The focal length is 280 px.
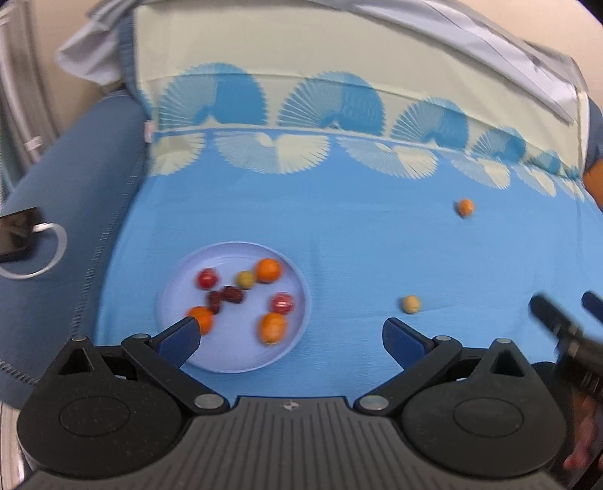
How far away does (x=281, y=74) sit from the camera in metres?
0.553

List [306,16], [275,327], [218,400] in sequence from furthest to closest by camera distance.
[306,16] > [275,327] > [218,400]

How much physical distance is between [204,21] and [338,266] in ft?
1.963

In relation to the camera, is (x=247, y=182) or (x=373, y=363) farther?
(x=247, y=182)

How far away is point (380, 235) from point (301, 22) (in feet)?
1.650

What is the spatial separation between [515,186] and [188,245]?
891 mm

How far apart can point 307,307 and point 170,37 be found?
2.094 ft

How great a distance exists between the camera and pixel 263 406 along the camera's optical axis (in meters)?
0.059

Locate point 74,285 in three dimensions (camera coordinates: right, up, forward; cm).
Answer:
(-29.4, -4.6, 28.9)

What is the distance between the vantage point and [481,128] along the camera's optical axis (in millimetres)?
658

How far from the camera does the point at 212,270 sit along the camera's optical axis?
0.379 m

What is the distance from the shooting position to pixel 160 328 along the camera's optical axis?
0.335 m

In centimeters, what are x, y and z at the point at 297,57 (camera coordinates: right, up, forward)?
(1.0, 44.2, 52.9)

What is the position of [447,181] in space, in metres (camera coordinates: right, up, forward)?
(0.383, 0.176, 0.607)

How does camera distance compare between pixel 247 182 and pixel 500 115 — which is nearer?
pixel 247 182

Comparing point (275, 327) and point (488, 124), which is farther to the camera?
point (488, 124)

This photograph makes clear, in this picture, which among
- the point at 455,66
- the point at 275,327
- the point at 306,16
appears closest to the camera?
the point at 275,327

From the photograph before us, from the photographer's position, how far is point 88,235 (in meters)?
0.337

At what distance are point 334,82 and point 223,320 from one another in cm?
57.2

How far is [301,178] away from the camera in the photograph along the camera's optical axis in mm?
565

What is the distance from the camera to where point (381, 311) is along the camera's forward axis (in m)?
0.384

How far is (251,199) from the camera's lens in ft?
1.704

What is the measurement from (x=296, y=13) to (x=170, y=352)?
0.674 meters
